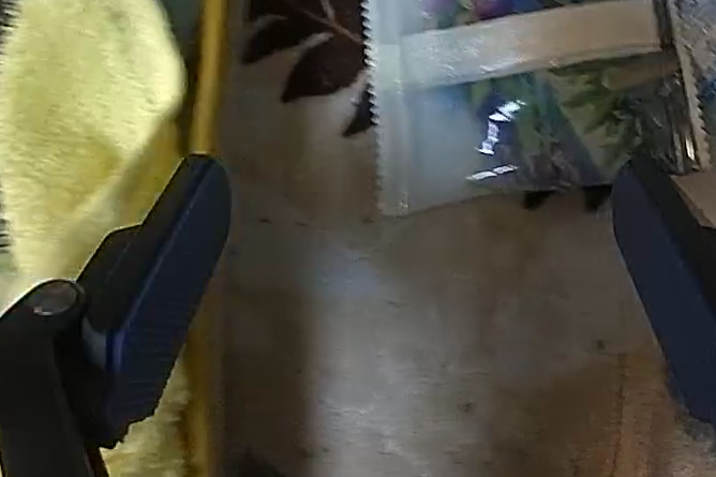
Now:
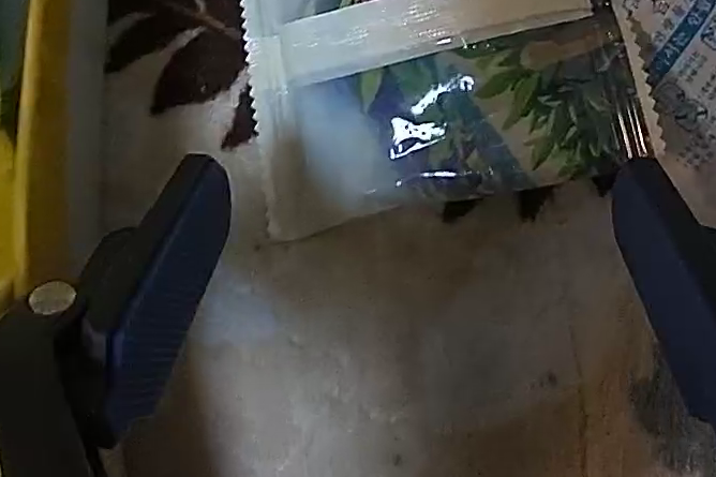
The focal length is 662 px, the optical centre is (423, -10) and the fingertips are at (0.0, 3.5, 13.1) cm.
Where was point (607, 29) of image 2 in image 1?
[670, 62]
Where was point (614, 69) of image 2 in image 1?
[673, 94]
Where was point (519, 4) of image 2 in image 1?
[603, 37]
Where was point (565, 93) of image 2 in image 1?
[634, 110]
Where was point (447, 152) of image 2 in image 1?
[537, 150]
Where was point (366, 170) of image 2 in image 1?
[469, 161]
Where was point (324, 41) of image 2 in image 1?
[440, 53]
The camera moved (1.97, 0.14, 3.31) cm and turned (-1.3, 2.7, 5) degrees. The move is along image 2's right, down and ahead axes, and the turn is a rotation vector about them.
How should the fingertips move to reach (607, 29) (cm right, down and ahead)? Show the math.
Match in image 1: (670, 62)
Lens distortion: too large to triangulate
Depth by eye ≈ 13.5 cm
Right of the camera = (x - centre x) · depth / focal length = (607 - 423) · 13.5 / 662 = 3.8 cm
Down from the camera = (y - centre y) · depth / focal length = (29 - (-10)) · 13.5 / 662 = 0.8 cm
From the fingertips = (right, down, depth) - fingertips = (3.8, 0.8, 13.5) - (0.0, 3.5, 13.1) = (3.8, -2.7, 0.4) cm
Between the fingers? no
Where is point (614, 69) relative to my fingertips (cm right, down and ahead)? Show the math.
Match in image 1: (673, 94)
Lens distortion: too large to triangulate
Depth by eye ≈ 13.2 cm
Right of the camera ≈ 4.0 cm
Down from the camera ≈ 1.6 cm
From the fingertips = (right, down, depth) - fingertips = (4.0, 1.6, 13.2) - (0.0, 3.5, 13.1) = (4.0, -1.9, 0.1) cm
Between the fingers? maybe
